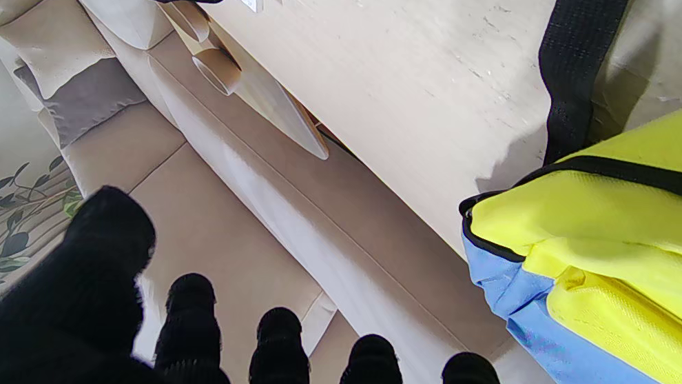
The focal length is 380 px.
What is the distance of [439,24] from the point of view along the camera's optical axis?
23.0 centimetres

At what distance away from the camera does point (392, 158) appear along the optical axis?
432 mm

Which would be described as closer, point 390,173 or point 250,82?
point 390,173

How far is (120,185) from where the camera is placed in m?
0.612

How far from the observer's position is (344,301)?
541 millimetres

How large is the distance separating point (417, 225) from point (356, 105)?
8.62 inches

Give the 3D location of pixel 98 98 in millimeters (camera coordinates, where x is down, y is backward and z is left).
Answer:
(-188, -703, 487)

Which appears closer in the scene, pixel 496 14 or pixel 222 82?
pixel 496 14

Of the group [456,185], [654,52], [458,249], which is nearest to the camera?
[654,52]

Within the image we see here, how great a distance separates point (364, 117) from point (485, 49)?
20.6 centimetres

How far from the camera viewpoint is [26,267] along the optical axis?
0.550 m

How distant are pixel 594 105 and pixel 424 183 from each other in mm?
229

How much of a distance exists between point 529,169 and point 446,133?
0.071 m

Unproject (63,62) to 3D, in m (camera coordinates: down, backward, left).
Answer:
(-0.269, -0.716, 0.576)

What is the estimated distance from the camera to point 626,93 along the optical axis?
0.172m

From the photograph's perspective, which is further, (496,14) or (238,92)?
(238,92)

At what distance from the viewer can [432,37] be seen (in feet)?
0.794

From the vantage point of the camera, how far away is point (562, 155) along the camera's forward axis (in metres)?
0.217

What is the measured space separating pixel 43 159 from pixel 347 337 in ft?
2.071

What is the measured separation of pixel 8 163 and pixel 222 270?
481 mm

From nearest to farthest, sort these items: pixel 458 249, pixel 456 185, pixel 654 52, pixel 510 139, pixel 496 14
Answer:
pixel 654 52, pixel 496 14, pixel 510 139, pixel 456 185, pixel 458 249

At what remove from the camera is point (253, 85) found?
0.654m

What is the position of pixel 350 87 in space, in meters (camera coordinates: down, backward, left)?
(-0.108, -0.391, -0.008)
